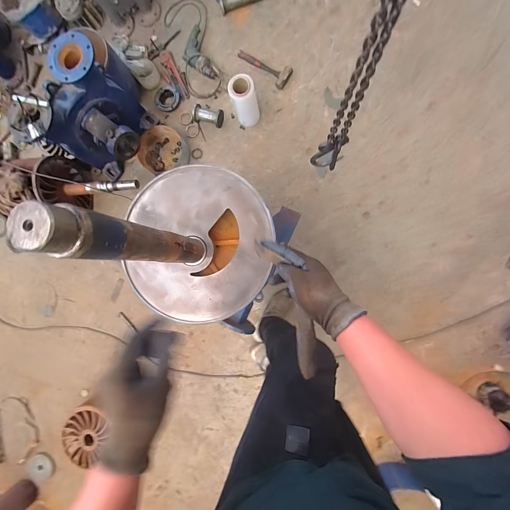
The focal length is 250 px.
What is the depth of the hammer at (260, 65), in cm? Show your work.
Edge pixels: (239, 50), (284, 86)
Physical size parallel to the image plane: about 31.7 cm
Apparent size = sqrt((284 - 239)^2 + (86 - 50)^2) = 58 px
Distance from the camera = focal length * physical size / apparent size = 250 * 31.7 / 58 = 136.6 cm
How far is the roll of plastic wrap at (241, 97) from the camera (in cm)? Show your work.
Edge pixels: (237, 73), (249, 127)
Physical size parallel to the image plane: about 27.6 cm
Apparent size = sqrt((249 - 237)^2 + (127 - 73)^2) = 55 px
Distance from the camera = focal length * physical size / apparent size = 250 * 27.6 / 55 = 125.5 cm
